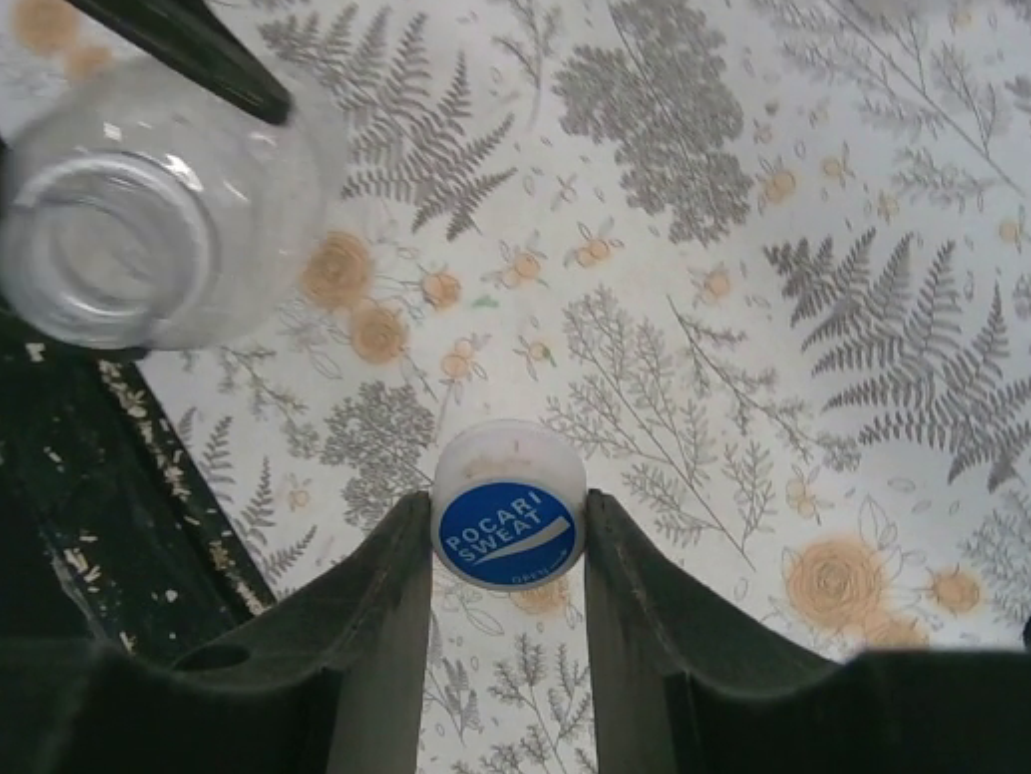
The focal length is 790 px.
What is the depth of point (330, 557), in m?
0.391
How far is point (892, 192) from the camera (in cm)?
37.7
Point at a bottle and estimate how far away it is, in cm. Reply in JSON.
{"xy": [162, 214], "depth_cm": 13.4}
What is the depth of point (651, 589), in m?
0.095
